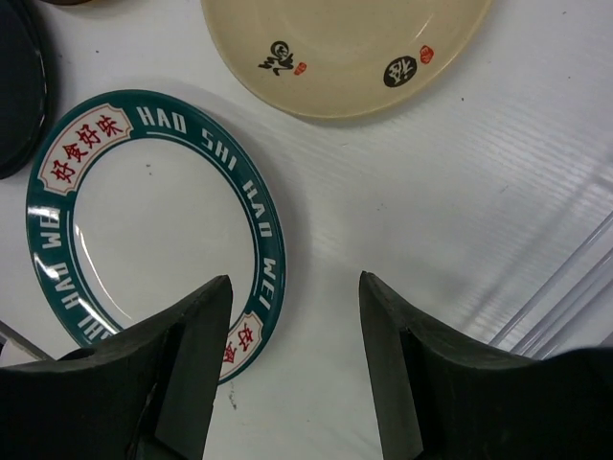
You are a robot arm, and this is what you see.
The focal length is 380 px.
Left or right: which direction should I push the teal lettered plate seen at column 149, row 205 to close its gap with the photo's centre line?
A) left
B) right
B)

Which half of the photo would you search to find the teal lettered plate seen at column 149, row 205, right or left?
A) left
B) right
A)

